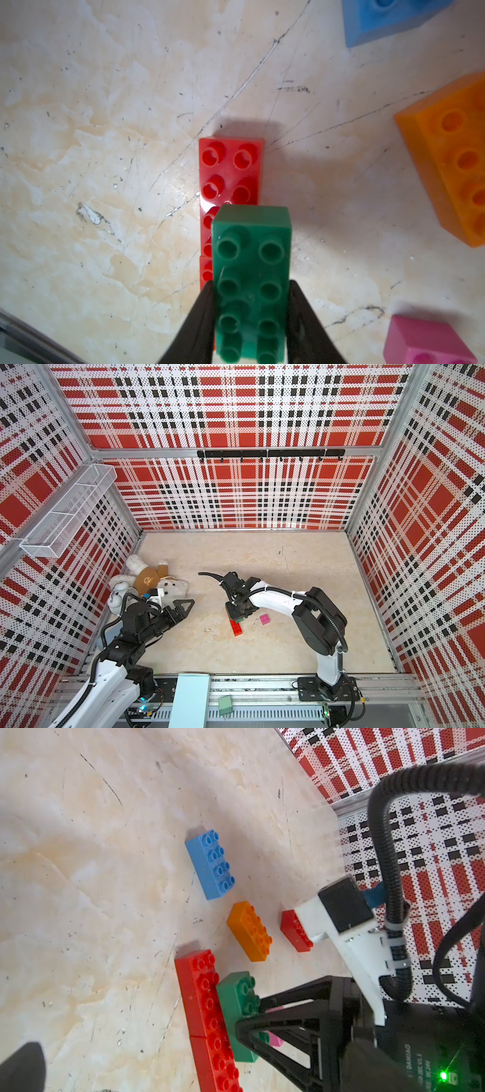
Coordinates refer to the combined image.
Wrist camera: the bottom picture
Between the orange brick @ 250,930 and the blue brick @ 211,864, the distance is 3.5 in.
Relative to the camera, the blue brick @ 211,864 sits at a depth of 12.5 in.
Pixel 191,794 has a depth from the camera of 13.2 in.
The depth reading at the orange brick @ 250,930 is 14.2 in.
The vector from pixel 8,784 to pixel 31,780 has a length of 0.6 in.
